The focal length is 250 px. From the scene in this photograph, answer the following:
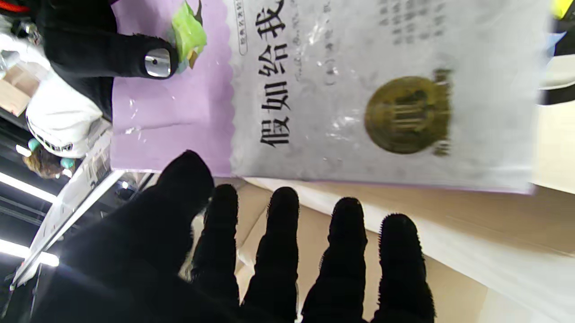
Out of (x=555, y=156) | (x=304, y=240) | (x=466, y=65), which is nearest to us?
(x=466, y=65)

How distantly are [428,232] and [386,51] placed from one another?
46.5cm

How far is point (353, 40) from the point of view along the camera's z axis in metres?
0.096

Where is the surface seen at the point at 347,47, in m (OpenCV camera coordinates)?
(0.029, -0.048, 0.098)

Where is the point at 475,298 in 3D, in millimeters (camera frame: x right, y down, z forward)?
(307, 203, 370)

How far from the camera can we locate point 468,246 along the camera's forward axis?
0.412m

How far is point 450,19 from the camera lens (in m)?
0.080

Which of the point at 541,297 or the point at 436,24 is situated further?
the point at 541,297

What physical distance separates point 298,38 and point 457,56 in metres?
0.062

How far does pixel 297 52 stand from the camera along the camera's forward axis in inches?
4.38

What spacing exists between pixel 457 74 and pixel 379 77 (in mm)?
24

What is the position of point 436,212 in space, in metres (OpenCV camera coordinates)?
(0.310, 0.088, 0.467)

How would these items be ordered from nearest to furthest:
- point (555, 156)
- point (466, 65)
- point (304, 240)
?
point (466, 65)
point (555, 156)
point (304, 240)

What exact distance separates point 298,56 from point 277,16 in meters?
0.024

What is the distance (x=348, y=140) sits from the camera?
10.3cm

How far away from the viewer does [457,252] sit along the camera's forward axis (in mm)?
414

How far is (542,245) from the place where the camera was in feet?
1.223

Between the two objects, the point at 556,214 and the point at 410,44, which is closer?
the point at 410,44

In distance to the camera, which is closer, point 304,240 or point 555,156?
point 555,156

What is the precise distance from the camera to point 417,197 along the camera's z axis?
1.649ft

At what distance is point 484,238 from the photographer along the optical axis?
0.409 m

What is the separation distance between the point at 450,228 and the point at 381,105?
0.463 meters
